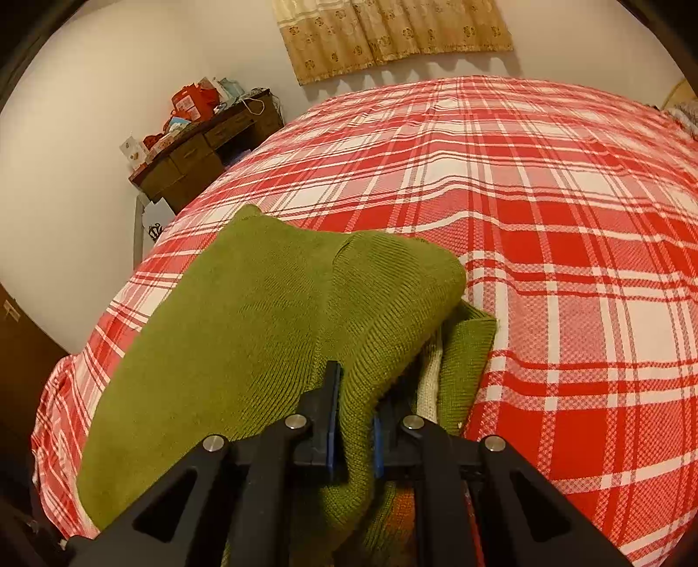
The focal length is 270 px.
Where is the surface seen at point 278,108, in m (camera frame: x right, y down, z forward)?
(-0.632, -1.674, 1.832)

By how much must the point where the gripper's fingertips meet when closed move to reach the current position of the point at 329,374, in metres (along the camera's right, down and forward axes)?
(-0.009, -0.007, -0.026)

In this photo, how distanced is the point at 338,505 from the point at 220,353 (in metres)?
0.098

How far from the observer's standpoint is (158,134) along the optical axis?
136.9 centimetres

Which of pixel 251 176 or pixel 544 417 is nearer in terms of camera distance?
pixel 544 417

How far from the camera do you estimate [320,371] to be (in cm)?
11.5

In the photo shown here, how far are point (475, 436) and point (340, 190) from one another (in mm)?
268

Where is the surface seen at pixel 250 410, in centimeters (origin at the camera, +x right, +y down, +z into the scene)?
(-4.6, 5.1, 11.0)

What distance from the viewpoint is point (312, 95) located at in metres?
1.678

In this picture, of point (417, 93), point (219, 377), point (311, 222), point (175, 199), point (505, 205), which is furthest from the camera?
point (175, 199)

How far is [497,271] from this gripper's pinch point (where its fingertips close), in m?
0.102

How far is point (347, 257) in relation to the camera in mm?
150

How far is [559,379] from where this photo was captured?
99 millimetres

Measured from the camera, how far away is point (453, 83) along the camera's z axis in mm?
598

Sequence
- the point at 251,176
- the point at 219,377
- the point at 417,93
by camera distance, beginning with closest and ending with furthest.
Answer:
the point at 219,377 < the point at 251,176 < the point at 417,93

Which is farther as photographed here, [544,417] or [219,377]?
[219,377]

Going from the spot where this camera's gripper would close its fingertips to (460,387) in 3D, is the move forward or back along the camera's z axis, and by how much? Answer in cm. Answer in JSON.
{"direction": "back", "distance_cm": 2.3}

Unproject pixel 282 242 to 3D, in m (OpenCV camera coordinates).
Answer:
(-0.047, -0.040, 0.180)

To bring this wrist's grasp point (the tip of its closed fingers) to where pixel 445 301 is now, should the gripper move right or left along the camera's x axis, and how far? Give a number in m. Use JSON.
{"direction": "right", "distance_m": 0.040}

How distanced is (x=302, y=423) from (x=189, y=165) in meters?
1.774

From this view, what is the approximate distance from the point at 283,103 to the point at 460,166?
2.310m

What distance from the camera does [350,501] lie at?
2.92 inches

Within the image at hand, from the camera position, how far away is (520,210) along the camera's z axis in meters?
0.175

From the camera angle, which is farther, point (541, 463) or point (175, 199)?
point (175, 199)

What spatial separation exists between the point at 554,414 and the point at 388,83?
2.119m

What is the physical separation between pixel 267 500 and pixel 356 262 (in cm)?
12.0

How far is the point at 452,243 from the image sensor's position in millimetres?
171
